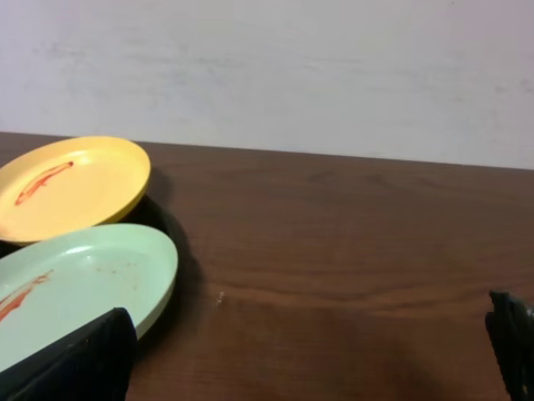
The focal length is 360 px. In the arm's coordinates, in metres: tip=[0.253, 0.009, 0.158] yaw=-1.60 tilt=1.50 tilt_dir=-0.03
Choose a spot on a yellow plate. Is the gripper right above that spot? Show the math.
Yellow plate: at (61, 188)
Going straight down, the gripper lands: below the picture
Gap right in the picture ≈ -0.279 m
Gap up in the picture ≈ 0.308 m
Picture right, in the arm's axes = (cos(yaw), sin(yaw)) = (cos(-1.60), sin(-1.60)) = (-0.029, -1.000)
Picture up, in the arm's axes = (-sin(yaw), cos(yaw)) = (1.000, -0.029)
Move = gap right × picture right + gap up × picture up = -0.279 × (-0.029, -1.000) + 0.308 × (1.000, -0.029) = (0.316, 0.270) m
New position = tip + move = (0.253, 0.009) + (0.316, 0.270) = (0.569, 0.279) m
Distance to move = √(0.316² + 0.270²) = 0.416 m
Lined up (within 0.02 m)? 0.416 ≥ 0.02, so no
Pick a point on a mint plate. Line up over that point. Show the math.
Mint plate: at (50, 291)
Going straight down, the gripper lands: below the picture
Gap right in the picture ≈ -0.207 m
Gap up in the picture ≈ 0.161 m
Picture right, in the arm's axes = (cos(yaw), sin(yaw)) = (cos(-1.60), sin(-1.60)) = (-0.029, -1.000)
Picture up, in the arm's axes = (-sin(yaw), cos(yaw)) = (1.000, -0.029)
Move = gap right × picture right + gap up × picture up = -0.207 × (-0.029, -1.000) + 0.161 × (1.000, -0.029) = (0.167, 0.202) m
New position = tip + move = (0.253, 0.009) + (0.167, 0.202) = (0.420, 0.211) m
Distance to move = √(0.167² + 0.202²) = 0.262 m
Lined up before the move (within 0.02 m)? 0.262 ≥ 0.02, so no
